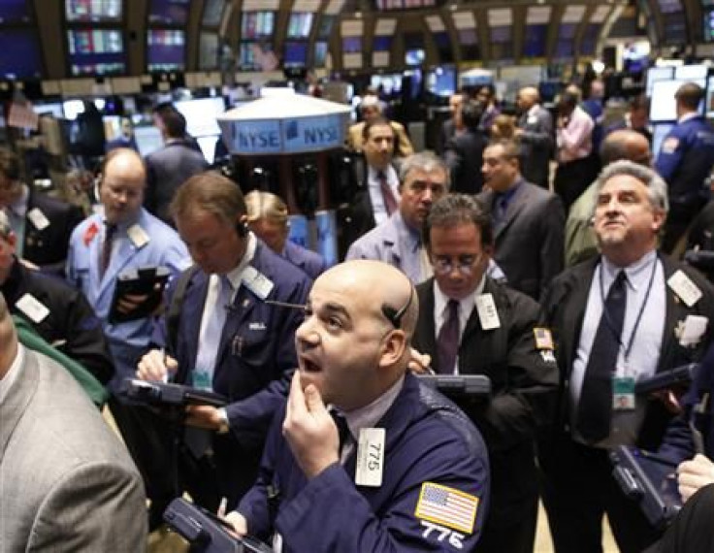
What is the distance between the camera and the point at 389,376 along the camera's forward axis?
4.89 ft

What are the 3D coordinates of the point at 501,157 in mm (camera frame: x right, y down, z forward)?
(744, -614, 3951)

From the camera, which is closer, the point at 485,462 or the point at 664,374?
the point at 485,462

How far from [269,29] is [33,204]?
37.0 feet

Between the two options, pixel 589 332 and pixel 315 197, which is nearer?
pixel 589 332

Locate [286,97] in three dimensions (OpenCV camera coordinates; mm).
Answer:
(-387, -985, 4211)

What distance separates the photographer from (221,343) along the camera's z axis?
2438 millimetres

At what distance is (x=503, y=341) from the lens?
2244 millimetres

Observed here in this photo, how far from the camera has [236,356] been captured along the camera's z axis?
7.91 ft

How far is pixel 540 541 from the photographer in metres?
3.43

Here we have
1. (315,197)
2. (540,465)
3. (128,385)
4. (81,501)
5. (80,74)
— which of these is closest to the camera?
(81,501)

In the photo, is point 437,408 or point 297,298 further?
point 297,298

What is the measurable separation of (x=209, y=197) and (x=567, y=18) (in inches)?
980

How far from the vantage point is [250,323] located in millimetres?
2396

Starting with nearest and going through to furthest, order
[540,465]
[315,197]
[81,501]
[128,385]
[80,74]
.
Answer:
[81,501] < [128,385] < [540,465] < [315,197] < [80,74]

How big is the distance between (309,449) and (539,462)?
1601mm

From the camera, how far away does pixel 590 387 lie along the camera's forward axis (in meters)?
2.45

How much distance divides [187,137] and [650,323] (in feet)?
14.7

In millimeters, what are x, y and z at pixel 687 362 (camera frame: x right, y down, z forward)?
(1022, 266, 2367)

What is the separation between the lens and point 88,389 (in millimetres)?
2568

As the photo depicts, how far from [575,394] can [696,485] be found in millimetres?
782

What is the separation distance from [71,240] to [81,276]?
189mm

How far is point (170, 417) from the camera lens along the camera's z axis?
89.9 inches
